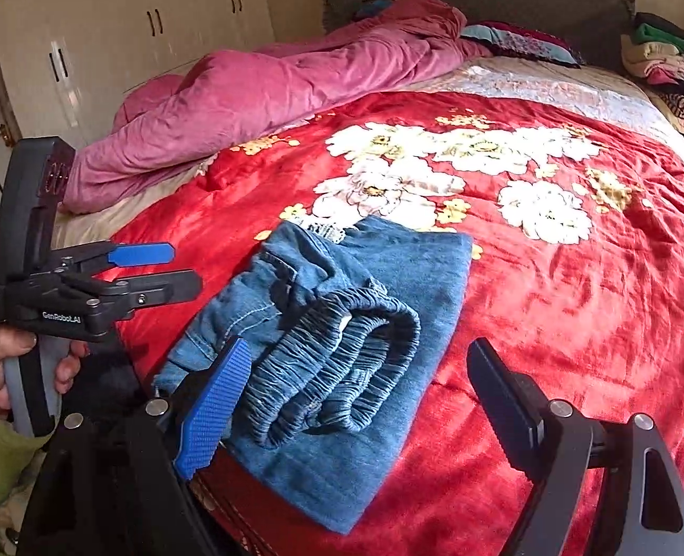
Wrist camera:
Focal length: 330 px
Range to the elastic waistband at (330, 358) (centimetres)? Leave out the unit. 19
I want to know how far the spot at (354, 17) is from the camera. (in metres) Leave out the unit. 1.69
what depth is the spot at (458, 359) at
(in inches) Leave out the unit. 8
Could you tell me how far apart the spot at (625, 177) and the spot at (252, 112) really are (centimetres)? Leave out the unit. 66
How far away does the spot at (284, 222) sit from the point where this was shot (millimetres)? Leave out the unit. 285
